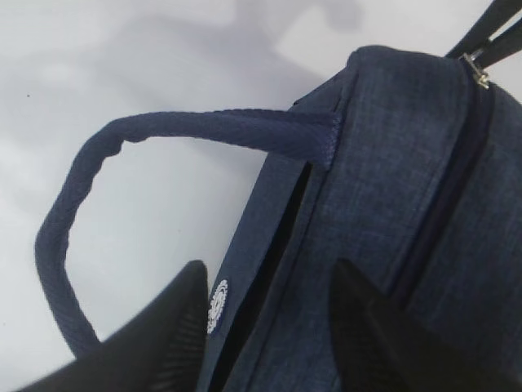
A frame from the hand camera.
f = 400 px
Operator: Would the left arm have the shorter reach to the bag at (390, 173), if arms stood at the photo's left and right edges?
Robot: no
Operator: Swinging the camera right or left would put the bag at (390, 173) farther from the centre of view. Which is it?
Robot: left
